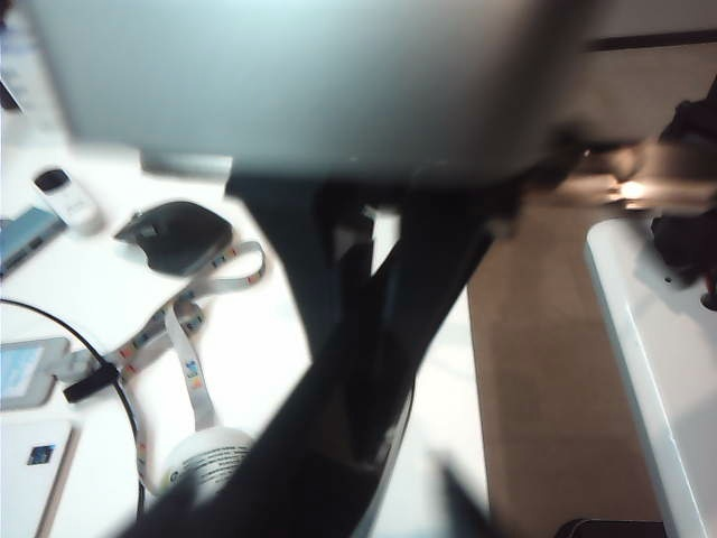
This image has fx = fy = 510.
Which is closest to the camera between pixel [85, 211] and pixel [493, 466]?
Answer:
pixel [85, 211]
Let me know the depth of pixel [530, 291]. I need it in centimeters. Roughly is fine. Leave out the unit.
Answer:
138
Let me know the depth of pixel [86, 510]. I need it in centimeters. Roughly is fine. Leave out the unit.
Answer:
36
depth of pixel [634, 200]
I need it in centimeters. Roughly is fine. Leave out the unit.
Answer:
15
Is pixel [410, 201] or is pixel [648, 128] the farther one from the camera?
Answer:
pixel [648, 128]
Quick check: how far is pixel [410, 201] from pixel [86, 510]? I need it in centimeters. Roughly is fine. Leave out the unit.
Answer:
37
